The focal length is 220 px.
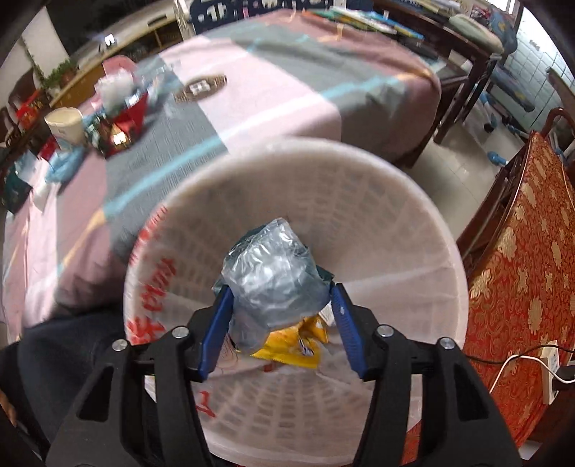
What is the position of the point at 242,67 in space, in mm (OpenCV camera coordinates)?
(-67, -259, 269)

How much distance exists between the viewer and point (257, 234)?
121mm

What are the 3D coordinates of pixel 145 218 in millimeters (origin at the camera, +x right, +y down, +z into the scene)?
(-133, -14, 181)

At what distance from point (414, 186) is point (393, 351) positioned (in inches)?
5.87

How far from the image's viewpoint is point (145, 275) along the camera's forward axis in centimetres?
16.1

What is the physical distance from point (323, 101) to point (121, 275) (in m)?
0.300

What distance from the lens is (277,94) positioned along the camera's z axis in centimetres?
23.2

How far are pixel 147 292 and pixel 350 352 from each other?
16.8cm

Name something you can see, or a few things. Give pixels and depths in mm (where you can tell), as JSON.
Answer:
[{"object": "red-and-gold cushion", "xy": [521, 287]}, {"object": "yellow wrapper", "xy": [288, 345], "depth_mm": 237}, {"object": "white plastic basket", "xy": [413, 201], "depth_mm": 164}, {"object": "crumpled clear plastic bag", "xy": [273, 266]}]

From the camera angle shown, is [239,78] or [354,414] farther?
[239,78]

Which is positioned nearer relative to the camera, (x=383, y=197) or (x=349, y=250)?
(x=383, y=197)

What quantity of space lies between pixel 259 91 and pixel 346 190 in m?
0.167

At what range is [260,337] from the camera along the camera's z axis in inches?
4.38

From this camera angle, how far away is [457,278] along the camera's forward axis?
0.134m

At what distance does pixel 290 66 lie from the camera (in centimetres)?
25.9

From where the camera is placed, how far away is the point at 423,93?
0.852 ft

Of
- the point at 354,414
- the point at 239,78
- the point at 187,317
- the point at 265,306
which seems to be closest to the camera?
the point at 265,306

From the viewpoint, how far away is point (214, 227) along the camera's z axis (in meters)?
0.226
